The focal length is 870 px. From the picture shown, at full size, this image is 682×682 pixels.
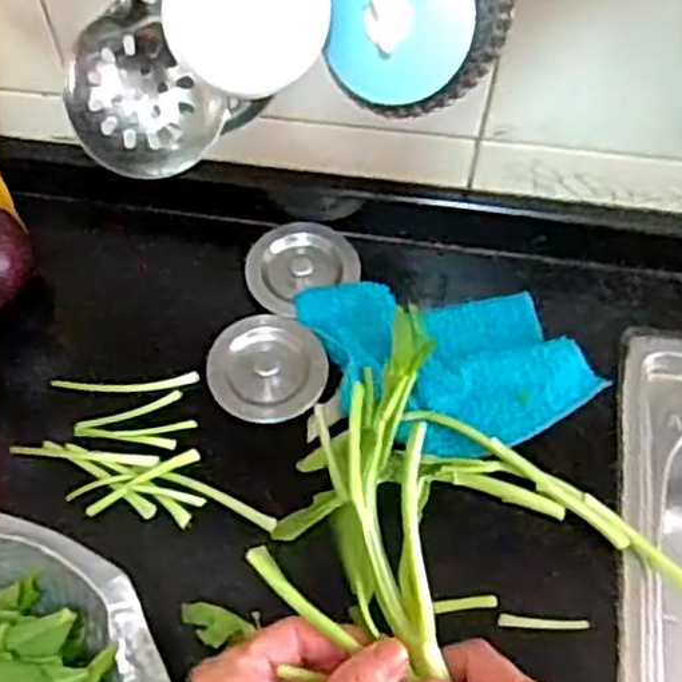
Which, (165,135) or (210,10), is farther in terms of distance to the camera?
(165,135)

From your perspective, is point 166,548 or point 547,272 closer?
point 166,548

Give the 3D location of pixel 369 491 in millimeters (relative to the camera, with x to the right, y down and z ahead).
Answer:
(13, 69, 400)

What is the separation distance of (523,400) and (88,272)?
36.9cm

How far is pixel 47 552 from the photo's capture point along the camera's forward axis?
0.484m

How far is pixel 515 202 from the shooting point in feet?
2.316

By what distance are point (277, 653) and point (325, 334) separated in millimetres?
308

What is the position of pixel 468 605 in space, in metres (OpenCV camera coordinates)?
(0.083, 0.173, 0.574)

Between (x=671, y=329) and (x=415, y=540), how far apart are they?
0.386 m

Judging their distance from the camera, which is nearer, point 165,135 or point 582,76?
point 165,135

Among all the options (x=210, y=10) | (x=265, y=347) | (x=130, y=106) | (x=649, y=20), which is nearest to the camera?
(x=210, y=10)

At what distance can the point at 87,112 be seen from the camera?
1.243ft

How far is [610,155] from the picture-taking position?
0.653 metres

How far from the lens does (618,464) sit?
64.4 cm

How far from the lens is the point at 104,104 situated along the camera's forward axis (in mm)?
385

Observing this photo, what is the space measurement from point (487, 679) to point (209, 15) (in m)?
0.309

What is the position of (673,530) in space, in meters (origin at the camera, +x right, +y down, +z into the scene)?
(0.311, 0.179, 0.845)

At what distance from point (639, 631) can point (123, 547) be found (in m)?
0.346

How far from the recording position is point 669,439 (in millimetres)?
672

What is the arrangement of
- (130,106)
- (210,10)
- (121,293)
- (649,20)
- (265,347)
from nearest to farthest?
(210,10) < (130,106) < (649,20) < (265,347) < (121,293)

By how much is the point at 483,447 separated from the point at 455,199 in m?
0.212

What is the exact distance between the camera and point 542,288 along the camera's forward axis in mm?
699

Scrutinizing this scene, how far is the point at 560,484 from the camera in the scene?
60.9 centimetres
